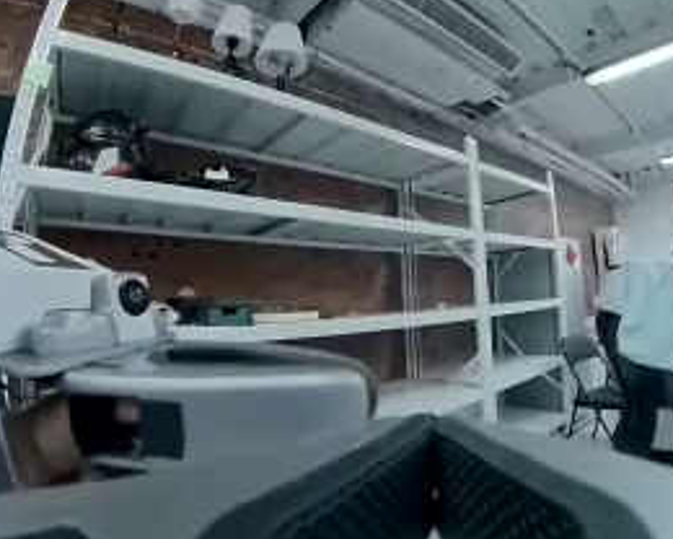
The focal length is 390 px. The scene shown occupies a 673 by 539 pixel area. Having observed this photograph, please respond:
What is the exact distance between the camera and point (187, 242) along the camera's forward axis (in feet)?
5.924

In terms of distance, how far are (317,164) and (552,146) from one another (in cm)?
241.1

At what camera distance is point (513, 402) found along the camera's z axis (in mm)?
2778

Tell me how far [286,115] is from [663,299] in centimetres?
154.1

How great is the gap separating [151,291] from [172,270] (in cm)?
12.6

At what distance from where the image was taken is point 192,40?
1930mm

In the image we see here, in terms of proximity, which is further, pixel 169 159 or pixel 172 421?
pixel 169 159

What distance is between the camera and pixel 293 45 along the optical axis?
4.764 ft

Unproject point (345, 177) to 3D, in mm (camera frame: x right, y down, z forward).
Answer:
(42, -539, 2291)

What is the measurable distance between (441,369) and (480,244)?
1.020 metres

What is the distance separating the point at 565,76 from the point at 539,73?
236 millimetres

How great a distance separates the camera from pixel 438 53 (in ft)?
6.747

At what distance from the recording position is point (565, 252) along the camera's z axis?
8.645 feet

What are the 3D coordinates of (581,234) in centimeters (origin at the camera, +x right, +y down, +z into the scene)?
(298.7, -40.1, 417.7)

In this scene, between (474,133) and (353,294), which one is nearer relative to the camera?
(353,294)

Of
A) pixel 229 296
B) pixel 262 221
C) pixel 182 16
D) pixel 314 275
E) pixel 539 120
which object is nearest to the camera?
pixel 182 16

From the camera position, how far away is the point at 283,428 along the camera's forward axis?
0.119 meters

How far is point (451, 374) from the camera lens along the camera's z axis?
2372 millimetres

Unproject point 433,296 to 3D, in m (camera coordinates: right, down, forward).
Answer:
(0.648, 0.192, 2.606)

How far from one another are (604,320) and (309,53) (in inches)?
79.09

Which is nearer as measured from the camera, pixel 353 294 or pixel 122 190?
pixel 122 190

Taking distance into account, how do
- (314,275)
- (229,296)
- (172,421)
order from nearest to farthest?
(172,421), (229,296), (314,275)

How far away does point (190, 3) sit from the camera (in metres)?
1.235
